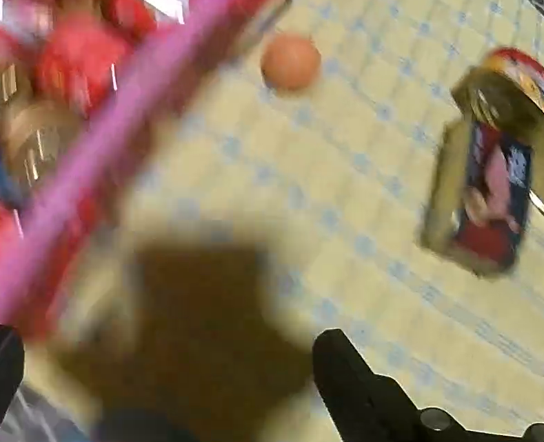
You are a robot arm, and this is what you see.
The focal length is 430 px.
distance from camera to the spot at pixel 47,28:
21.7 centimeters
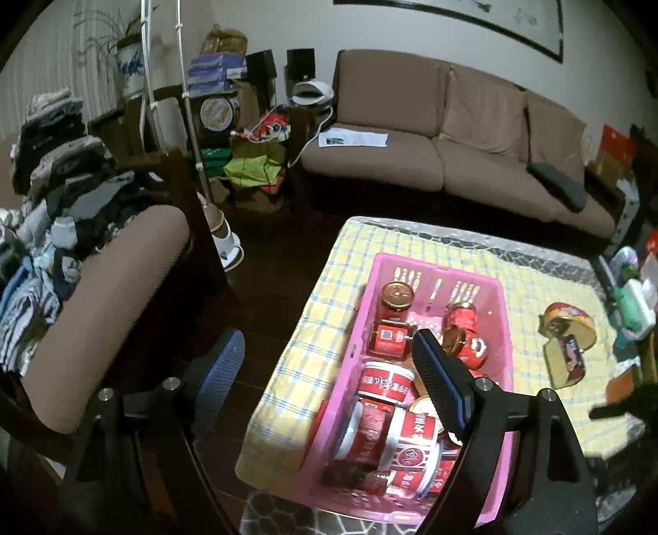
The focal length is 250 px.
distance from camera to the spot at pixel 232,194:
135.0 centimeters
